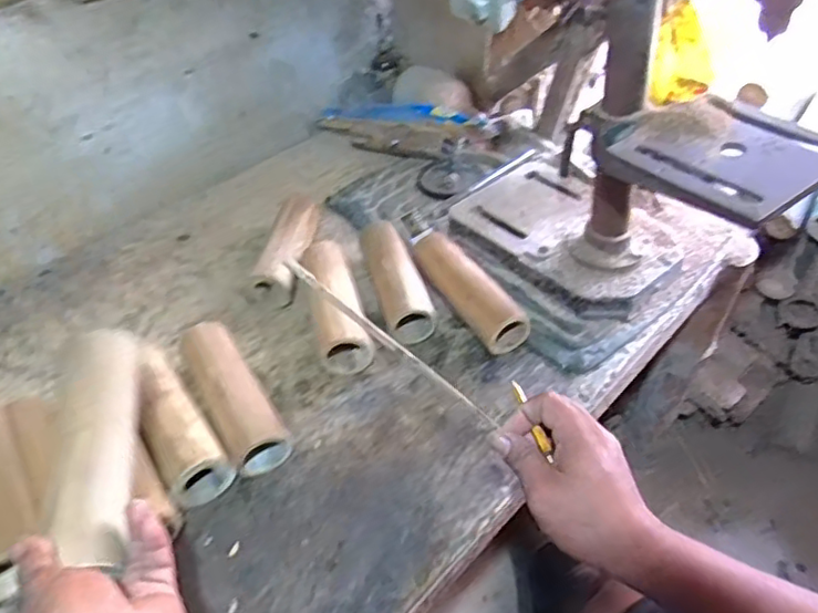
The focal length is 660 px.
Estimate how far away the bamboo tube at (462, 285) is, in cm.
78.4
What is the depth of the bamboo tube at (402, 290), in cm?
79.9
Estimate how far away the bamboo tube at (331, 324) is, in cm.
76.5
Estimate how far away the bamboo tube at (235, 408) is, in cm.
66.9
